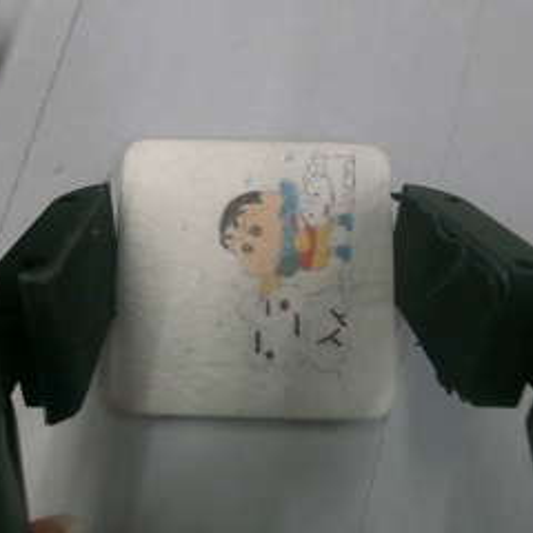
Is the breadth of the cartoon coaster @ [252, 334] smaller than 10 cm?
=> yes
Distance of the cartoon coaster @ [252, 334] from the lens (centimetres)?
=> 8.9 cm
